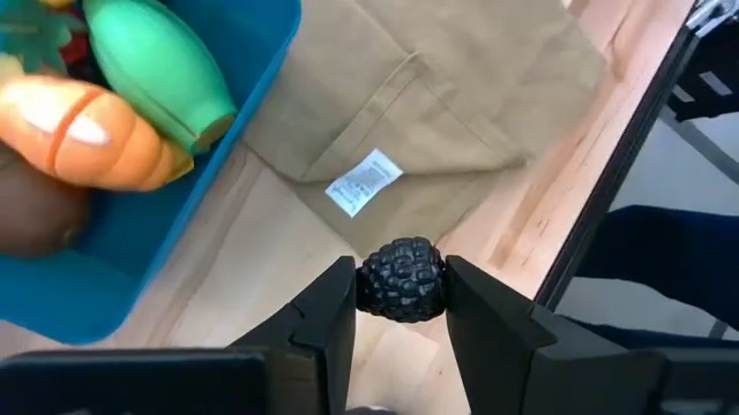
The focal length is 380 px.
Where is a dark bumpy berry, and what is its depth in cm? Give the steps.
Pixel: (401, 271)
Endpoints: (400, 239), (400, 322)
Apparent size = 322 - 239 = 83 px
Physical size: about 2.3 cm
Depth = focal length * physical size / apparent size = 380 * 2.3 / 83 = 10.5 cm
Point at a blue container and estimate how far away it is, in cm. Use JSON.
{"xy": [71, 293], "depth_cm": 17.7}
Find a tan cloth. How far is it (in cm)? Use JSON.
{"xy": [445, 82], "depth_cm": 25.2}
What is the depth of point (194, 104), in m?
0.179
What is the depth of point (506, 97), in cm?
26.3
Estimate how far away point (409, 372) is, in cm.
26.6
